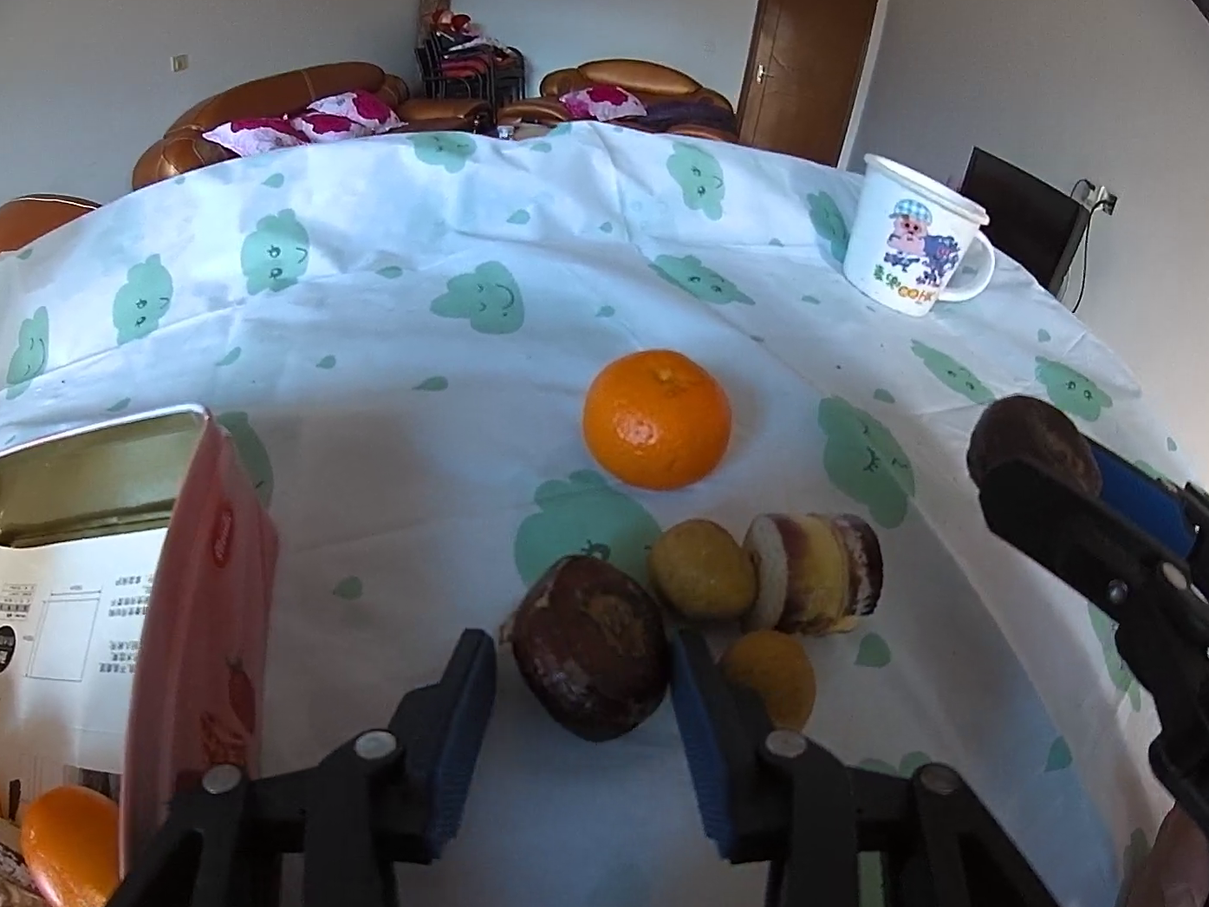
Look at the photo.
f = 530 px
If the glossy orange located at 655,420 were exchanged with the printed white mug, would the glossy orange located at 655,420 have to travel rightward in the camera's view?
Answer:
Yes.
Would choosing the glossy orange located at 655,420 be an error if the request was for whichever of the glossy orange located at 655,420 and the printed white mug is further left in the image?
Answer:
No.
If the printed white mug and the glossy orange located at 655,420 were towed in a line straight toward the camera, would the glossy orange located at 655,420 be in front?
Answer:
Yes.
